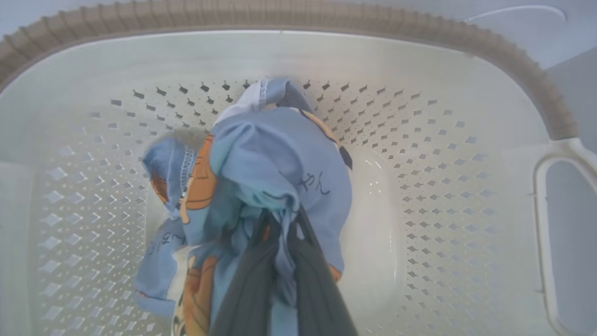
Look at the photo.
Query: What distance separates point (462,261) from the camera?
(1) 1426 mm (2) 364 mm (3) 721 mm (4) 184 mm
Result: 4
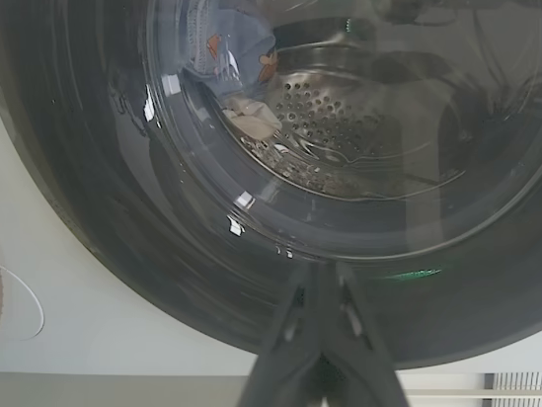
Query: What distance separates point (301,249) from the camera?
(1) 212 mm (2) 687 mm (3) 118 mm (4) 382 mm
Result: 4
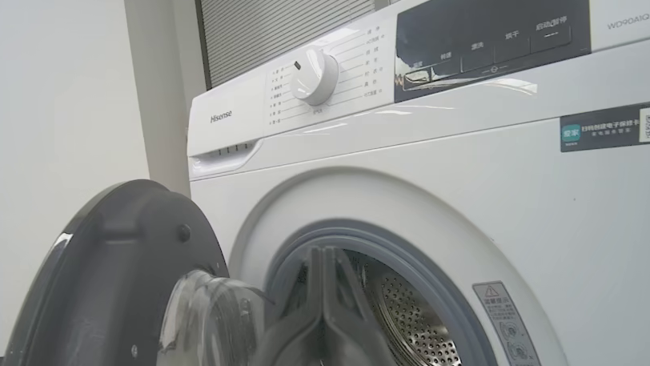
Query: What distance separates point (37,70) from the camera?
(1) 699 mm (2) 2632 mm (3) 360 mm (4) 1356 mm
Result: 4
